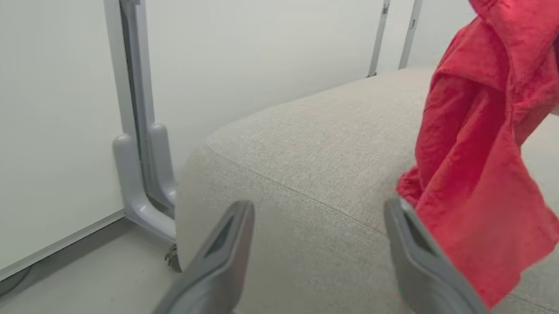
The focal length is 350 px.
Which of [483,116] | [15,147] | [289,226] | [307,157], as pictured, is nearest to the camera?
[483,116]

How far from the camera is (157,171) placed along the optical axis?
80.3 centimetres

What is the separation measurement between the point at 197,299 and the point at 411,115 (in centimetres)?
53.5

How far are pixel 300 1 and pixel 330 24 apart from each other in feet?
0.626

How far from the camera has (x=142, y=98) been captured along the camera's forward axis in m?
0.725

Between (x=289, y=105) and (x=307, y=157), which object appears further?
(x=289, y=105)

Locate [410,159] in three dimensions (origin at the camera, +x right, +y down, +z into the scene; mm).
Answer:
(163, 3, 415)

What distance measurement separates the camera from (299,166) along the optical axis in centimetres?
41.9

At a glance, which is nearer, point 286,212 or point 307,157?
point 286,212

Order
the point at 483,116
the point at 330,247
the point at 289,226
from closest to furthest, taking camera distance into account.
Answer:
1. the point at 483,116
2. the point at 330,247
3. the point at 289,226

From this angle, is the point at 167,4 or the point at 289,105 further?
the point at 167,4

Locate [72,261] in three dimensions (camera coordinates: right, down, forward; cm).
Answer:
(-41.4, 21.1, 73.6)

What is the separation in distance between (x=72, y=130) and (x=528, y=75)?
26.03 inches

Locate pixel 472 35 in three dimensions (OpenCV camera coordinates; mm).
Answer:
(142, -90, 244)

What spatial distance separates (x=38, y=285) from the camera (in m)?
0.679

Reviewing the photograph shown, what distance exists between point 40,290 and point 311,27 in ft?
3.029

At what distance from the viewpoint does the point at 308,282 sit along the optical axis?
378 mm

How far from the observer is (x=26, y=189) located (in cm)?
60.3

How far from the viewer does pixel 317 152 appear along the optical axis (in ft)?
1.431

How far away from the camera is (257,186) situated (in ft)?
1.380

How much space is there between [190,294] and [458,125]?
0.260 meters

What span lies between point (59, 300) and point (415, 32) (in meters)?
1.396

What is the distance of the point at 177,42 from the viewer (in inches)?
29.39
